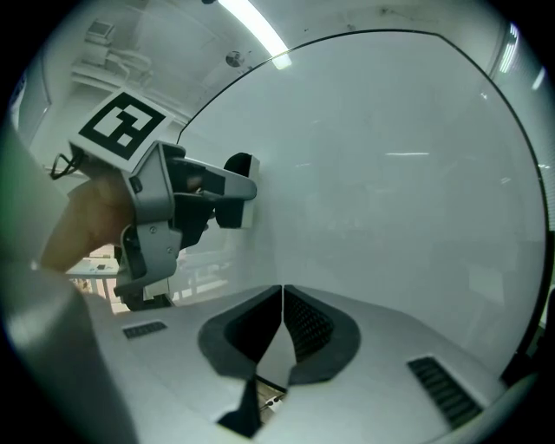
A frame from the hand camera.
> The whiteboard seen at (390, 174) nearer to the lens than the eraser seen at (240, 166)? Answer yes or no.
Yes
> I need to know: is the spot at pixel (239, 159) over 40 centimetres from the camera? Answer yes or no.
No
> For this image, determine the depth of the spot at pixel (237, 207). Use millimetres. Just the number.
167
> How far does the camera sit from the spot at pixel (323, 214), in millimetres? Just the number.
153
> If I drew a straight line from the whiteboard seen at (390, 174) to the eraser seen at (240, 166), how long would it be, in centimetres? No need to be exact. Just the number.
19
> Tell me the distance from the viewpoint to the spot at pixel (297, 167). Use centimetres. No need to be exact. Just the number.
18
